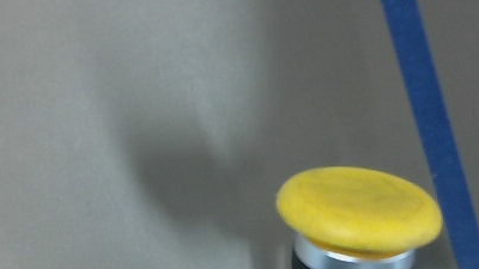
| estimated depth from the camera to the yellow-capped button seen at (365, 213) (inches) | 5 |
